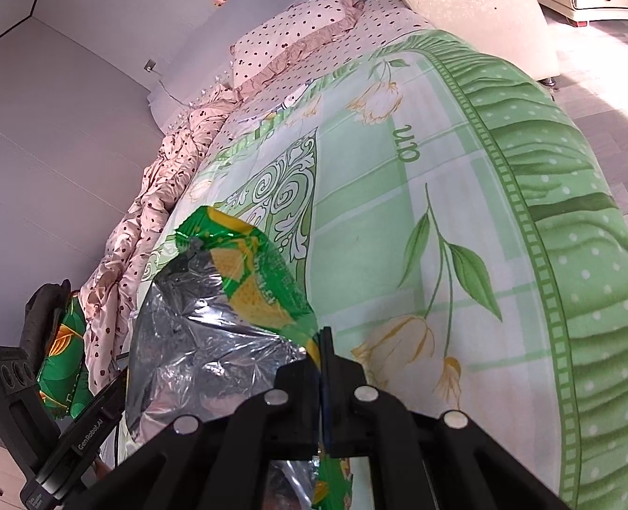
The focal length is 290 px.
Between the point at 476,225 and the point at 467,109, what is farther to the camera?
the point at 467,109

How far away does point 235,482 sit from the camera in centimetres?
4.2

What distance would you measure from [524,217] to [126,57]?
2.936 metres

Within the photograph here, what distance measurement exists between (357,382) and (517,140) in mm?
232

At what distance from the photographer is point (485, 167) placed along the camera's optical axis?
19.5 cm

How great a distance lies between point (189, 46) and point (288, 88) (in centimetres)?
128.0

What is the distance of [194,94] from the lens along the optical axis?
173.7cm

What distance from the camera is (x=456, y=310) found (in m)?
0.167

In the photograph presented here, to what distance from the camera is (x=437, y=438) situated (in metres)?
0.059

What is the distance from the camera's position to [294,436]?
0.063 meters

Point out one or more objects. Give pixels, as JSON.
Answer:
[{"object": "green wrapper", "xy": [65, 357]}]

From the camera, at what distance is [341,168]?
0.343 metres

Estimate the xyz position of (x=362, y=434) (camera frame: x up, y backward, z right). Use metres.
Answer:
(-0.047, -0.064, 0.013)

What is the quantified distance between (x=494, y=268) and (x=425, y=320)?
0.193ft

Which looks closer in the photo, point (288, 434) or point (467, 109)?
point (288, 434)

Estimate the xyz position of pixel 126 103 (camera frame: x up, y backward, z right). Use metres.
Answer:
(1.327, -1.826, -1.602)

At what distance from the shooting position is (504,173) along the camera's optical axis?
7.13 inches

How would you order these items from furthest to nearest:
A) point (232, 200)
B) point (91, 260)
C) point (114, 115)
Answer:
point (114, 115)
point (91, 260)
point (232, 200)
